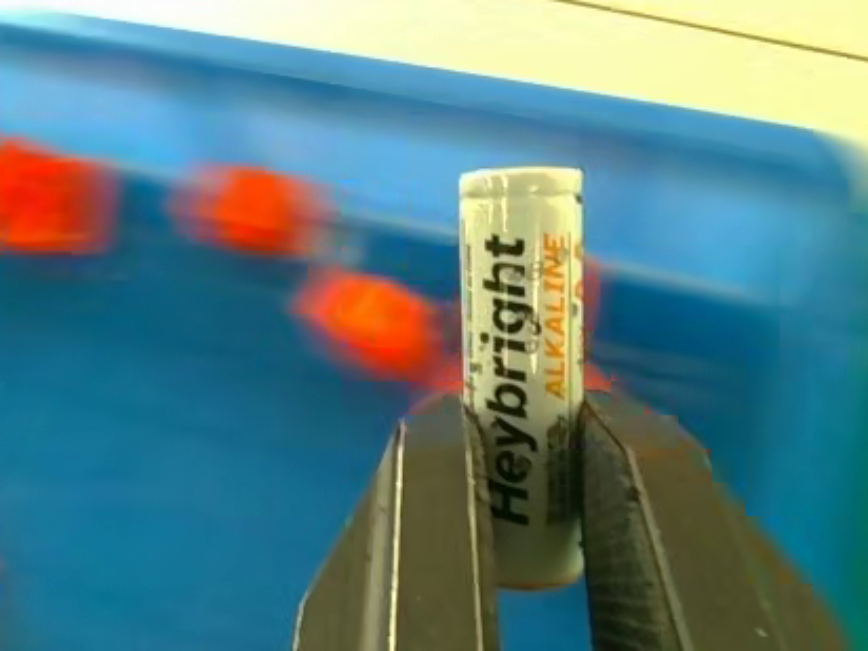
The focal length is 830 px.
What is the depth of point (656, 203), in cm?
20.8
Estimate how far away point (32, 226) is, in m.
0.24
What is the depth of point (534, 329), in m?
0.09
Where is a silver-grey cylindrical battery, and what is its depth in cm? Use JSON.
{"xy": [519, 211], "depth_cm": 8.5}
